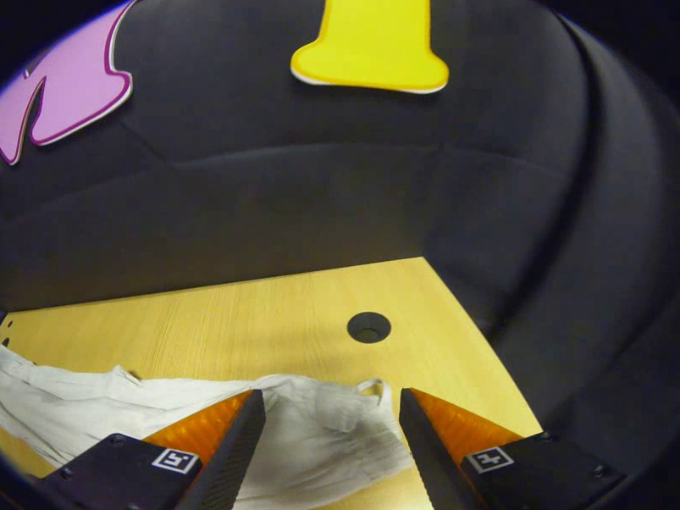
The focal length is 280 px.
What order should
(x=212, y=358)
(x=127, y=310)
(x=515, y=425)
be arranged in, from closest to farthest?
(x=515, y=425) → (x=212, y=358) → (x=127, y=310)

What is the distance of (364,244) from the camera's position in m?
0.396

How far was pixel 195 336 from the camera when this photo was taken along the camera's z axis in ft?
0.932

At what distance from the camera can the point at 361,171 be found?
30.8 cm

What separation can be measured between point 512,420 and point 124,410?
399 millimetres

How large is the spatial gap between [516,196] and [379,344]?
32.9 cm

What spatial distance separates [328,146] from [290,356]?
0.261 m

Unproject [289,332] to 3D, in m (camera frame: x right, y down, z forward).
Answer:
(-0.059, 0.102, 0.299)

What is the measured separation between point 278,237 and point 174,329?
7.75 inches

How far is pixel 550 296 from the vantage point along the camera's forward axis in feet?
1.174

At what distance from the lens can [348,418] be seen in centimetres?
18.9

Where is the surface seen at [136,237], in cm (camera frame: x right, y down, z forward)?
(-26.6, -3.3, 28.3)

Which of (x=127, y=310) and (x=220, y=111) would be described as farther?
(x=127, y=310)

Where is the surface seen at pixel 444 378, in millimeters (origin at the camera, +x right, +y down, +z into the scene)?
(110, 142, 238)

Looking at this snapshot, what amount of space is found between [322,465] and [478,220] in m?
0.418

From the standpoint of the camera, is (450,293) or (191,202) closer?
(191,202)

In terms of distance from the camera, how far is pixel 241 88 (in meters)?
0.207

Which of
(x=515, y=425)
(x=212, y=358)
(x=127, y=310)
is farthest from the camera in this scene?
(x=127, y=310)

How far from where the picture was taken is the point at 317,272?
41.0 cm

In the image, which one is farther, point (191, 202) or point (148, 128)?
point (191, 202)

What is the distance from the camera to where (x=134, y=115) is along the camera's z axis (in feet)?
0.604

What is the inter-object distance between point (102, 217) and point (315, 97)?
11.91 inches

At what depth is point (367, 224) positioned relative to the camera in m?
0.369
